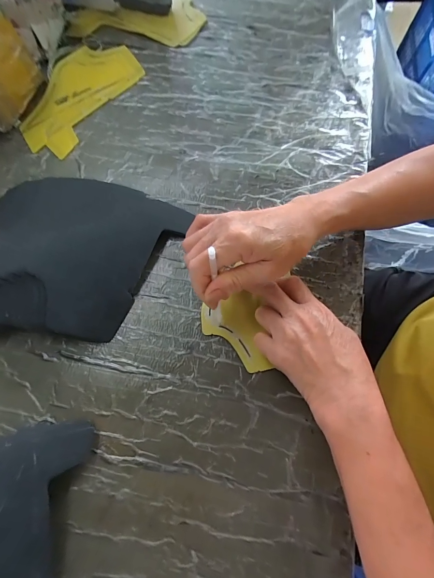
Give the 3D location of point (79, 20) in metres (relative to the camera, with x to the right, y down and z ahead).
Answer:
(-0.208, -0.408, 0.445)

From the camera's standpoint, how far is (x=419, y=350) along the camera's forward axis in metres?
0.307

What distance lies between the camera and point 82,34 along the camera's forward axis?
17.48 inches

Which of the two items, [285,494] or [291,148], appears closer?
[285,494]

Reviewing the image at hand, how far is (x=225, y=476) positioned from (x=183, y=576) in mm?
81

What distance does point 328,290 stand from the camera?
315 millimetres

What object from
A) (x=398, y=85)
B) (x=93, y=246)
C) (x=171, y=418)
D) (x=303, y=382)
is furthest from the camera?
(x=398, y=85)

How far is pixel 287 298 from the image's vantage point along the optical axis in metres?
0.273

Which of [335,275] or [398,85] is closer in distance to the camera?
[335,275]

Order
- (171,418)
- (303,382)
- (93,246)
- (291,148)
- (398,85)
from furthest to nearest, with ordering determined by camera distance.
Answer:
(398,85)
(291,148)
(93,246)
(171,418)
(303,382)

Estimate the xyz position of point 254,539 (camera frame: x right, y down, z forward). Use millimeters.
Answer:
(32, 213, 250)

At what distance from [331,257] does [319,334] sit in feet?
0.358

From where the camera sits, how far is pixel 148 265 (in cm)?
33.6

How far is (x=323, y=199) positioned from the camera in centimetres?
25.9

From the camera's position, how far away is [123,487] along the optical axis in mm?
268

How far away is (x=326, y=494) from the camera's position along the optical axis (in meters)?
0.257

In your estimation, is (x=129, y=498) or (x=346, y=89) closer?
(x=129, y=498)

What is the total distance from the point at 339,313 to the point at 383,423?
0.383 feet

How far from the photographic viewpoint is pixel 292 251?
238 millimetres

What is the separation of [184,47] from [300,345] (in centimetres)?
45.3

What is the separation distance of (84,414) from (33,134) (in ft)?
1.201

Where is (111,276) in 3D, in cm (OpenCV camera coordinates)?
(-11.3, -1.3, 31.7)

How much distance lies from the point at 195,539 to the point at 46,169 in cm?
43.9
